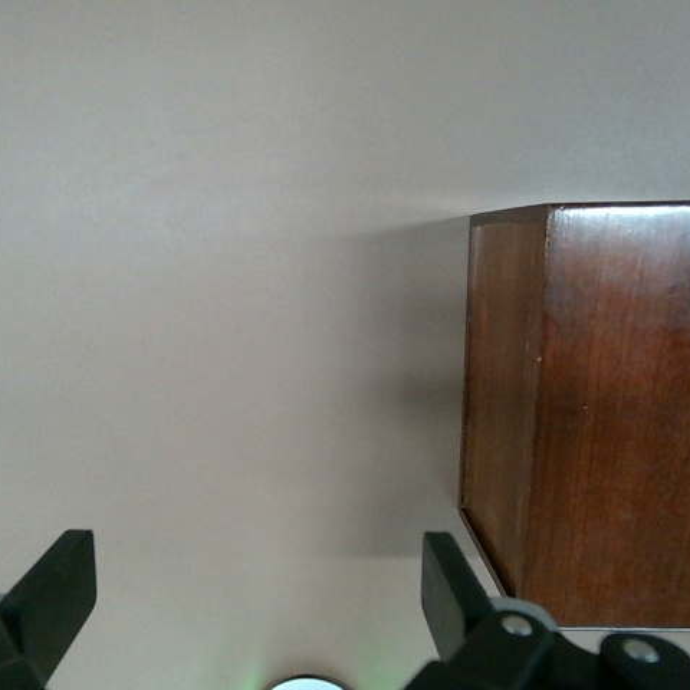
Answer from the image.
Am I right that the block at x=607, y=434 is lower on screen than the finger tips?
No.
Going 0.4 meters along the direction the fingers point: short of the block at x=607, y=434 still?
No.
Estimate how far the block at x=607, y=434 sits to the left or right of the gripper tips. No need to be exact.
0.25 meters to the right.
